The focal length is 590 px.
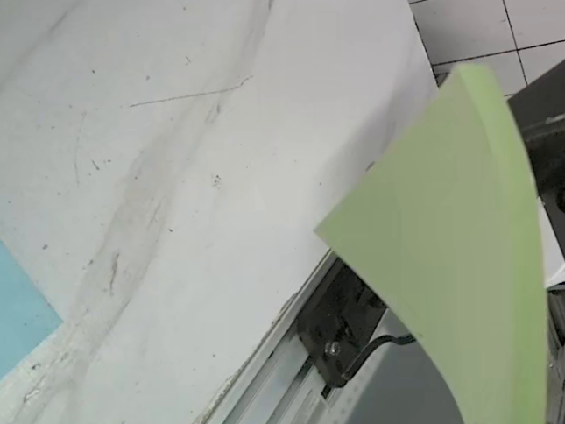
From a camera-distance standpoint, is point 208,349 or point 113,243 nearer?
point 113,243

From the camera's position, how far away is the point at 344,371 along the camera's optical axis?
50.5cm

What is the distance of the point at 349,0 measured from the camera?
0.563 meters

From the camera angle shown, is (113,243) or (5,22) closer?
(5,22)

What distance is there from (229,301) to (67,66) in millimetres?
167

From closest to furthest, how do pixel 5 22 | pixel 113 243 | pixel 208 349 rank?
pixel 5 22 → pixel 113 243 → pixel 208 349

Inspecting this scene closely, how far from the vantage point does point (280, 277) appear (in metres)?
0.475

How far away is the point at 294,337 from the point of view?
485mm

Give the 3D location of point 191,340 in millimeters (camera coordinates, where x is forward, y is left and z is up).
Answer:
(417, 47, -70)

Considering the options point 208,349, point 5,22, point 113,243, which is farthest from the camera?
point 208,349

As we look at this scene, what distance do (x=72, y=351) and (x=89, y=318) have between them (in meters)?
0.016

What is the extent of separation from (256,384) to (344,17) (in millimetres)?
302

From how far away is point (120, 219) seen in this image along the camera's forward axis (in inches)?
15.11

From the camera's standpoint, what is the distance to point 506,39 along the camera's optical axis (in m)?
0.656

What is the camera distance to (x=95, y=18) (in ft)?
1.233

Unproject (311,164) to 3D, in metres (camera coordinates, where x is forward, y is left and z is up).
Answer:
(0.510, -0.025, 0.037)

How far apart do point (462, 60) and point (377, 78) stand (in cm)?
17.5

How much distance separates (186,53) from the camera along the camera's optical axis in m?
0.419

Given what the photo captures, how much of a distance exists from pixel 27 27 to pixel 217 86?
11.8 cm

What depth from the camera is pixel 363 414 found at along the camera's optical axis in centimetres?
54.2

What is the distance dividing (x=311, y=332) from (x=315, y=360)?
2.4cm

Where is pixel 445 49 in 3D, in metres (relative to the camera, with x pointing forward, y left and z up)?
(0.711, -0.196, 0.188)
